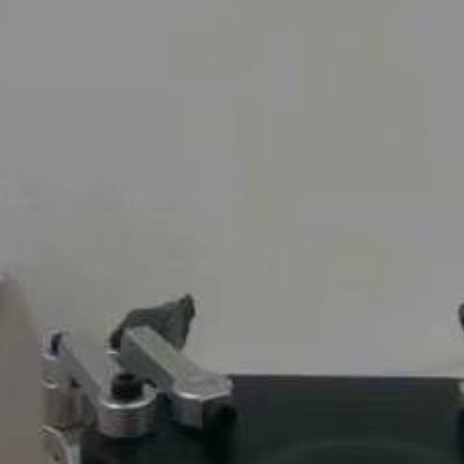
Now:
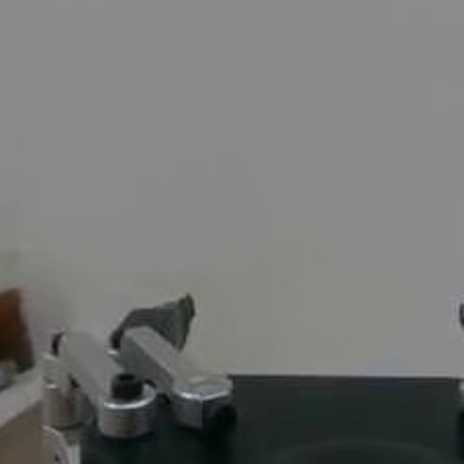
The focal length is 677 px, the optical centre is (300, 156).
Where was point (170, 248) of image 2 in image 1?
[73, 182]
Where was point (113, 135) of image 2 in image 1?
[26, 66]
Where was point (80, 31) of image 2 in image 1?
out of view
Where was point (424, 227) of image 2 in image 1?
[317, 188]
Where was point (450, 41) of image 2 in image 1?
[362, 14]
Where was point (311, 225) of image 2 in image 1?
[211, 175]
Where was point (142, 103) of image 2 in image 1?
[58, 37]
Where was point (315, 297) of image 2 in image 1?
[208, 243]
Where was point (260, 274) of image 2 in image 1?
[158, 216]
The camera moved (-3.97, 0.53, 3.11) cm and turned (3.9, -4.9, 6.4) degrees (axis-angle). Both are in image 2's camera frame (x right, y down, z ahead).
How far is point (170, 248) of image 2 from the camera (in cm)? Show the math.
In image 1: (73, 182)
Lens distortion: small
Without the rotation = (73, 182) rotated by (-3.9, 4.9, -6.4) degrees = (141, 249)
Parallax in x = 141 − 170 = -29 px
Pixels from centre = 141 − 300 = -159 px
Depth = (focal length × move right − pixels from centre × move ahead) / parallax = (677 × (-3.97) − (-159) × 3.11) / (-29) = (-2687.69 − (-494.49)) / (-29) = -2193.2 / (-29) = 75.6 cm
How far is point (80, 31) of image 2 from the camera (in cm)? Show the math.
In image 1: out of view, so can't triangulate
Depth by eye ≈ 76.7 cm
